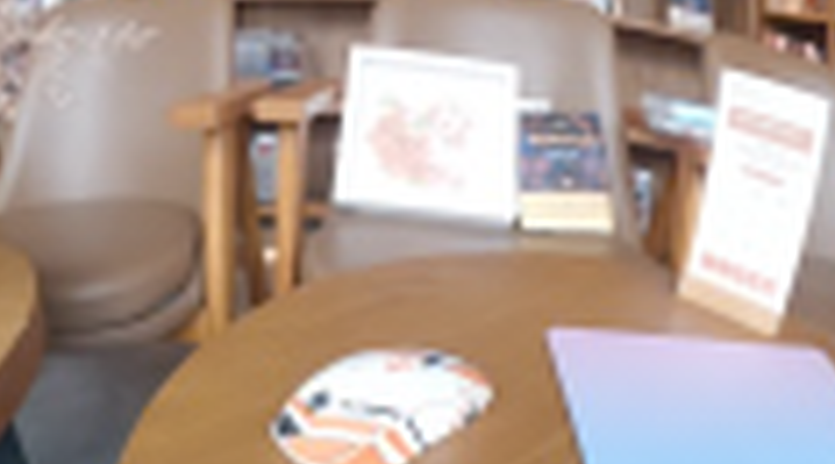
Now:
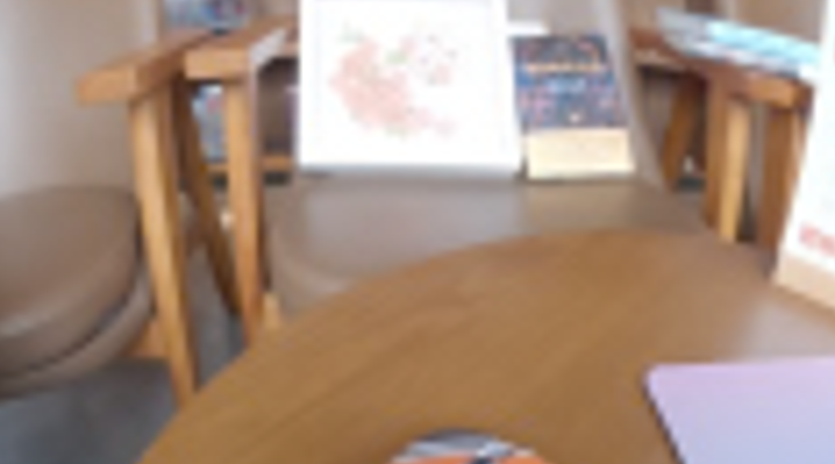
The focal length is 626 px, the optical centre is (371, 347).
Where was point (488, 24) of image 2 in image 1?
[501, 99]
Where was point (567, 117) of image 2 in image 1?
[560, 181]
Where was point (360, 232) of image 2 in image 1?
[376, 254]
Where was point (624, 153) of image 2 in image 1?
[605, 214]
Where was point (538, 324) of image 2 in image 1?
[482, 299]
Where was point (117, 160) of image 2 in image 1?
[186, 181]
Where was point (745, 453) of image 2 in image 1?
[609, 378]
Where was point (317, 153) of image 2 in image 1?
[350, 192]
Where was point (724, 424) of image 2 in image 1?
[597, 362]
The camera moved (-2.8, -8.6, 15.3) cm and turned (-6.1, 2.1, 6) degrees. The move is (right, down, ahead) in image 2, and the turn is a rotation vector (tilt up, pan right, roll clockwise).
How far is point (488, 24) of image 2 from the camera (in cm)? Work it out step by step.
Same point in image 1: (501, 99)
Lens distortion: too large to triangulate
Depth by eye ≈ 75.3 cm
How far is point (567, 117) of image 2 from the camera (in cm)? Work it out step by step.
Same point in image 1: (560, 181)
Lens distortion: too large to triangulate
Depth by eye ≈ 76.6 cm
